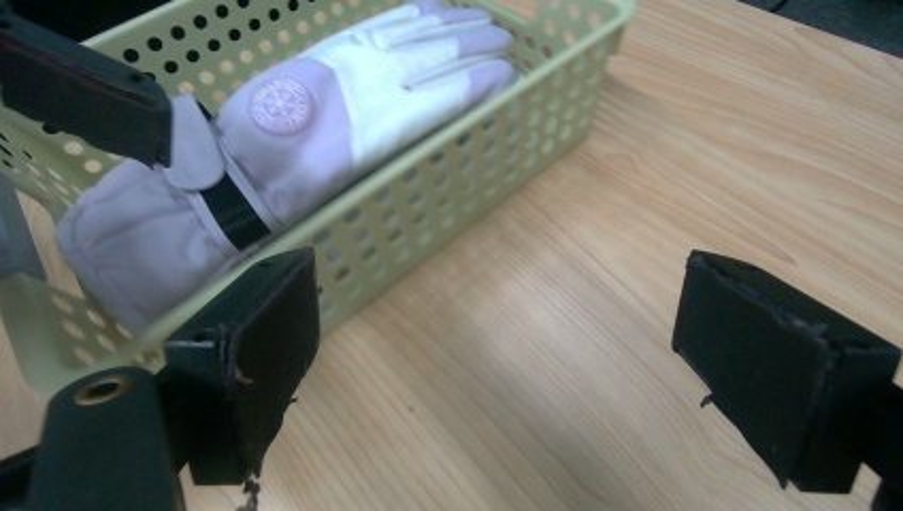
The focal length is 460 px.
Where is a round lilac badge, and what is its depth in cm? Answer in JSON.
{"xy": [284, 101], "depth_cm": 22.0}
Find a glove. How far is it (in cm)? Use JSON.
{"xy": [160, 228], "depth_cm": 19.4}
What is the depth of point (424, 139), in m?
0.23
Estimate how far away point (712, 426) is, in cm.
19.6
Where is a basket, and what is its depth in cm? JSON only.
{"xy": [201, 43], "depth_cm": 29.0}
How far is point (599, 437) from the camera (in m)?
0.20
